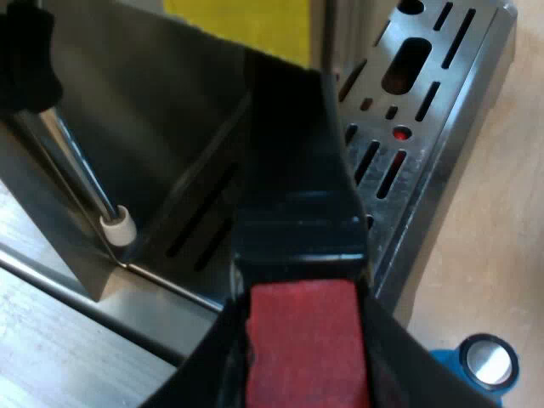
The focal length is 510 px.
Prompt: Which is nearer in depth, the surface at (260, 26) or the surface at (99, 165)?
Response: the surface at (260, 26)

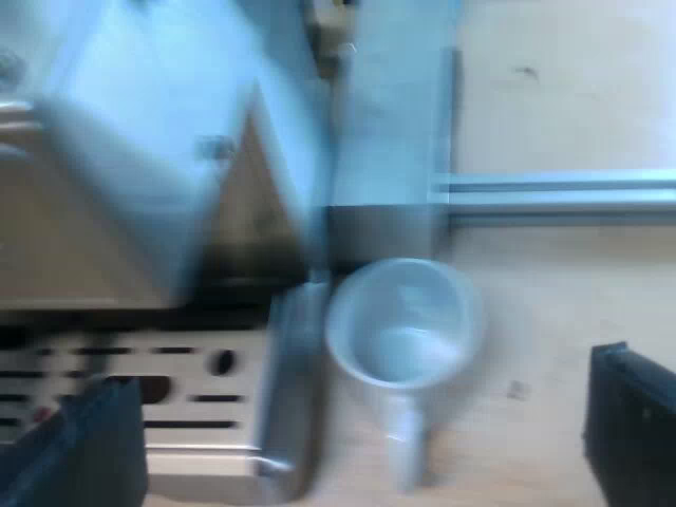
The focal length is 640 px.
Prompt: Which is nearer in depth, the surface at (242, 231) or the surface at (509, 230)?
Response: the surface at (242, 231)

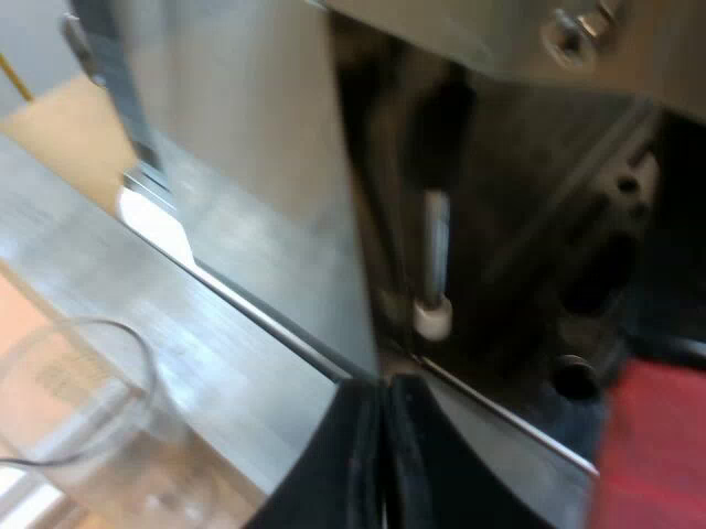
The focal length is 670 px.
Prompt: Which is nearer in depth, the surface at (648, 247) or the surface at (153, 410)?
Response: the surface at (648, 247)

